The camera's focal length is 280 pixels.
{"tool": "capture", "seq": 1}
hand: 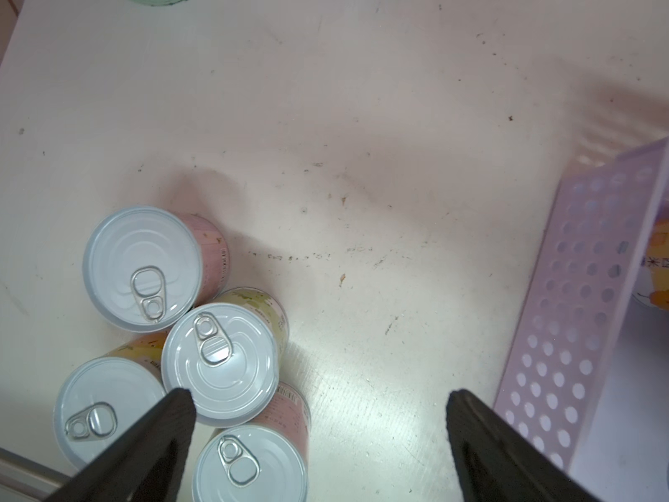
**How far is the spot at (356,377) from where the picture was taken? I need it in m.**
0.244

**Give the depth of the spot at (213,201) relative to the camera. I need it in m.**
0.230

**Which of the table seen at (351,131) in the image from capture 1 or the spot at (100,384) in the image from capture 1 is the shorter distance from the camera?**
spot at (100,384) in the image from capture 1

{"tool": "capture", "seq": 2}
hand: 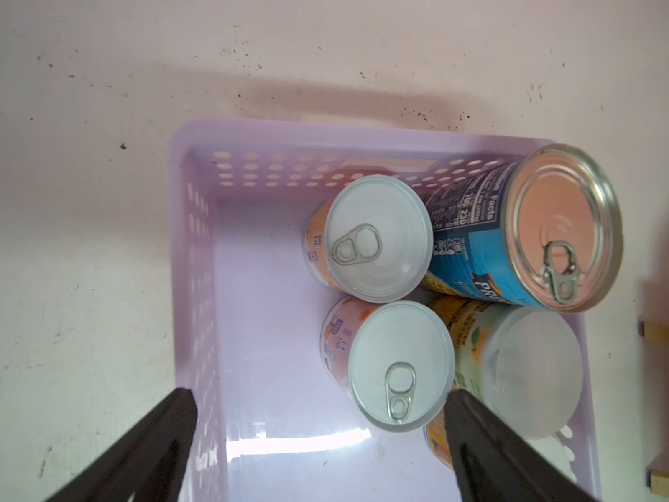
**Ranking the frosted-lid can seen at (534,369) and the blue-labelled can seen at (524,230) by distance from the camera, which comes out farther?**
frosted-lid can

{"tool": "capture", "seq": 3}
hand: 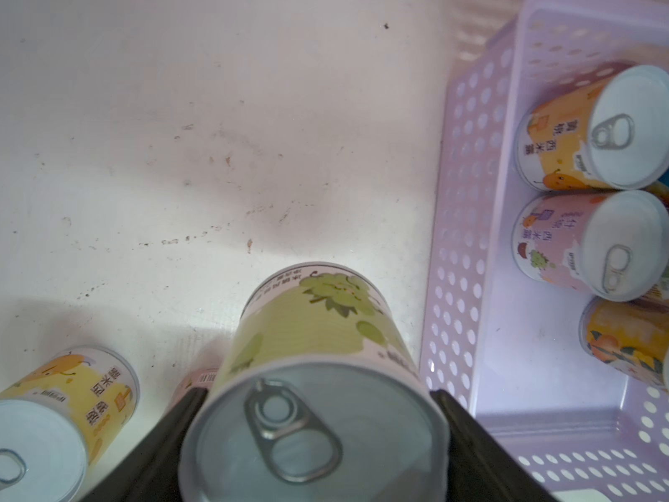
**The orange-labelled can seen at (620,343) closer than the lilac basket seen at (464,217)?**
No.

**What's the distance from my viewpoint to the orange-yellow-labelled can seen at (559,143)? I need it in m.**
0.217

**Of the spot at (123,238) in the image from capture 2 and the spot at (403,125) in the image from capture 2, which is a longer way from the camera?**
spot at (403,125) in the image from capture 2

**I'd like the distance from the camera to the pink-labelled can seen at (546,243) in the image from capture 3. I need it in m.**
0.234

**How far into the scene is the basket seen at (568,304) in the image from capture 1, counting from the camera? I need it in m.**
0.207

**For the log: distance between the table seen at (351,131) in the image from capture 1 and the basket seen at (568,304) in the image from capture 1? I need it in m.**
0.200

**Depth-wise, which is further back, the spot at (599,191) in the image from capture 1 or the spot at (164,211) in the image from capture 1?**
spot at (599,191) in the image from capture 1

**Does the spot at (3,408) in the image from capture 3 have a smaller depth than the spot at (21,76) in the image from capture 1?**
Yes.

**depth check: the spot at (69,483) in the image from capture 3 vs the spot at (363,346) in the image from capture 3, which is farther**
spot at (69,483) in the image from capture 3

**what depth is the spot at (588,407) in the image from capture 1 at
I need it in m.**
0.172

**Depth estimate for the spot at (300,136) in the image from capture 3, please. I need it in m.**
0.219

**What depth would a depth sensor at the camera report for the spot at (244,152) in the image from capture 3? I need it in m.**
0.212

